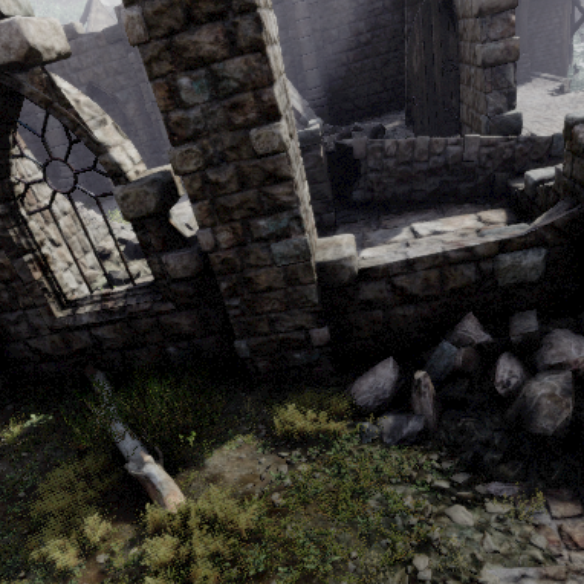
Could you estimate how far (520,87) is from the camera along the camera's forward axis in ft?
82.2

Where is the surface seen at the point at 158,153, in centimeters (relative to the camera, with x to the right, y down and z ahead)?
(-541, -538, 2058)

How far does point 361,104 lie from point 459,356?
2024cm

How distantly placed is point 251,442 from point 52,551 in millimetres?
2505

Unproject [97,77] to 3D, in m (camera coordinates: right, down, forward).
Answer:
(-7.33, -7.84, 19.55)

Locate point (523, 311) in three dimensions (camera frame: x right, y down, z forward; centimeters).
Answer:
(316, 31, 685)

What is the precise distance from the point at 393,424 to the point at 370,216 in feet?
21.9

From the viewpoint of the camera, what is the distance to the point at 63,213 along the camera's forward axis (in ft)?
35.8

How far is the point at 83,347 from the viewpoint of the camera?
7.60 m

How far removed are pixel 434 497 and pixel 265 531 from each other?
1.79 meters

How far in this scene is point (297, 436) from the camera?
589cm

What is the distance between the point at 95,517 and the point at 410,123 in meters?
18.2

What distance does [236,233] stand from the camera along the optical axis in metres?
6.32

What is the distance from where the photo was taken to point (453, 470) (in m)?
5.20

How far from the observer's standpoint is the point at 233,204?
6162 mm

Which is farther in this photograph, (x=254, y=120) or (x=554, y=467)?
(x=254, y=120)

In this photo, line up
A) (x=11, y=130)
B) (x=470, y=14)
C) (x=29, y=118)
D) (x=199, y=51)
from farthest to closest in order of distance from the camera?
(x=29, y=118)
(x=470, y=14)
(x=11, y=130)
(x=199, y=51)

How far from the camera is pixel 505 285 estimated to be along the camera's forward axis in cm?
665

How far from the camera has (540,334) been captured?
6086mm

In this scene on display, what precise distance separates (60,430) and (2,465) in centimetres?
85

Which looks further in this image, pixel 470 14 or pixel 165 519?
pixel 470 14

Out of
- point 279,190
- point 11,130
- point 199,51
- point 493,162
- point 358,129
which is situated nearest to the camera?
point 199,51

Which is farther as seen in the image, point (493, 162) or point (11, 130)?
point (493, 162)
